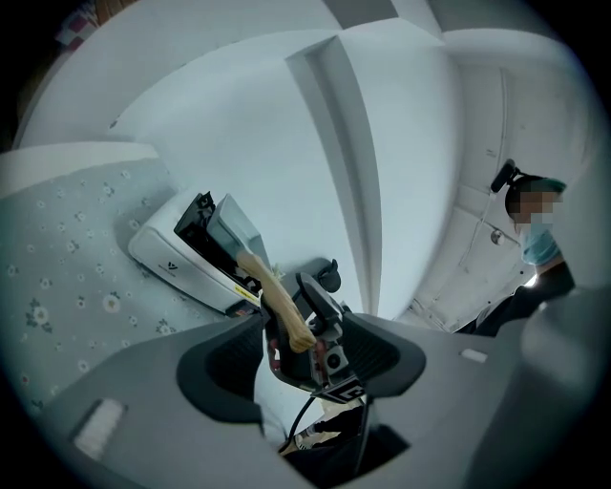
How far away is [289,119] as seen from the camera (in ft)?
1.48

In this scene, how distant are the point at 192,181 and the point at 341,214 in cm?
72.6

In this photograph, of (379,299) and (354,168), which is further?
(379,299)

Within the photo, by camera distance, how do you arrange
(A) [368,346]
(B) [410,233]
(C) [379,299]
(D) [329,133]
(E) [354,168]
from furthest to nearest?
(C) [379,299] > (B) [410,233] > (E) [354,168] > (D) [329,133] > (A) [368,346]

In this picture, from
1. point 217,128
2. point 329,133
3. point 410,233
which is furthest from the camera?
point 410,233

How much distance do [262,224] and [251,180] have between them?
20.2 centimetres

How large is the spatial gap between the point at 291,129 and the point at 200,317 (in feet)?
2.14

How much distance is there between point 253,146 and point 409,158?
781mm

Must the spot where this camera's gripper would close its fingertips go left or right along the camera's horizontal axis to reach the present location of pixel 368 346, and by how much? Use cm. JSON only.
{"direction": "right", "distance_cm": 2.5}

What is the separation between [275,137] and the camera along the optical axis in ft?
1.54

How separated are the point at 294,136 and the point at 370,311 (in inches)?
95.44

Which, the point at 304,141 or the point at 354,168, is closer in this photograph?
the point at 304,141

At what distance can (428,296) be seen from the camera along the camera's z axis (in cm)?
257.5

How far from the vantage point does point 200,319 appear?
0.645 ft

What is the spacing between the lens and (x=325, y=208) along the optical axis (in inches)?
28.98

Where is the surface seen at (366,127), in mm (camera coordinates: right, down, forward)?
(244, -469, 458)

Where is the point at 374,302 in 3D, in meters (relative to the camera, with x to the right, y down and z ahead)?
(0.895, 0.745, 1.676)

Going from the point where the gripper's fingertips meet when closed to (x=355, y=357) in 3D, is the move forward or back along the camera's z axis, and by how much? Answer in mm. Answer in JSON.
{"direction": "back", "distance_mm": 36}

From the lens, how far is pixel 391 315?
2.64 meters

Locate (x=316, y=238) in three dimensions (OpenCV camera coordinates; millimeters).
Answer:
(65, -35, 813)

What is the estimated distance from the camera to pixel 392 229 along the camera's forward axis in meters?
0.86

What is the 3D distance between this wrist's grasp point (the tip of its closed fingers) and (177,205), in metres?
0.27

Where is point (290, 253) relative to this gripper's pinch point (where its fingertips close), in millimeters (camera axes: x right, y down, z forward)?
(-88, -3, 682)

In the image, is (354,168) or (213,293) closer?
(213,293)

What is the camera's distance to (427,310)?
9.042ft

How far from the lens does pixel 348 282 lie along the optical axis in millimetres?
1247

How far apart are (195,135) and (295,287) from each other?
0.92 m
